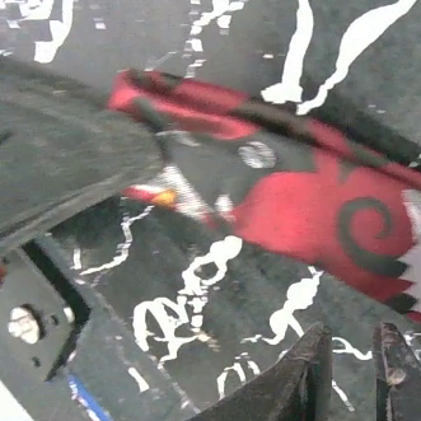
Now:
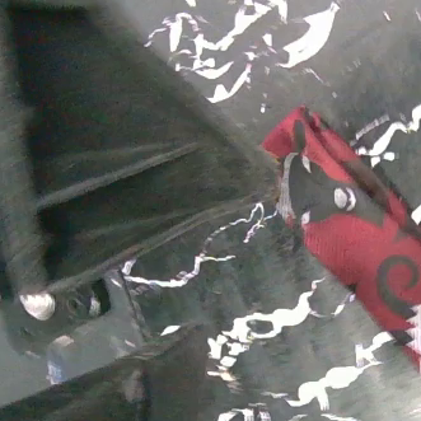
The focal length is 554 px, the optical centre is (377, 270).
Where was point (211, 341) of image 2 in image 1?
[174, 306]
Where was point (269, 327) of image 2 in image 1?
[214, 268]
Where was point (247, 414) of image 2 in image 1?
[238, 369]
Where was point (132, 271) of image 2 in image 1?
[82, 263]
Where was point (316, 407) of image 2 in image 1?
[294, 337]
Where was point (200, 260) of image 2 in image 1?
[127, 224]
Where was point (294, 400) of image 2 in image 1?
[271, 337]
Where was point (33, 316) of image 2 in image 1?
[29, 342]
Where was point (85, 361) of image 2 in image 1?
[94, 369]
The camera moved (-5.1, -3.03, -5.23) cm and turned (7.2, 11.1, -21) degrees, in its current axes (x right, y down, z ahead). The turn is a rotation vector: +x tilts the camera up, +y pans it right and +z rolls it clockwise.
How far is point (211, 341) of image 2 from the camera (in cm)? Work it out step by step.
In image 1: (174, 306)
Lens distortion: small
Corrected for the turn = (174, 306) rotated by (-7.2, -11.1, 21) degrees = (28, 278)
Disparity in x = 28 - 211 = -183 px
Pixels from centre = 28 - 377 = -349 px
Depth = (focal length * move right - pixels from centre * move ahead) / disparity = (554 * (-5.1) - (-349) * (-5.23)) / (-183) = (-2825.4 - 1825.27) / (-183) = -4650.67 / (-183) = 25.4 cm
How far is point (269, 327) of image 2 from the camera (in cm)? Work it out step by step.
In image 1: (214, 268)
Lens distortion: small
Corrected for the turn = (214, 268) rotated by (-7.2, -11.1, 21) degrees = (91, 255)
Disparity in x = 91 - 269 = -178 px
Pixels from centre = 91 - 377 = -286 px
Depth = (focal length * move right - pixels from centre * move ahead) / disparity = (554 * (-5.1) - (-286) * (-5.23)) / (-178) = (-2825.4 - 1495.78) / (-178) = -4321.18 / (-178) = 24.3 cm
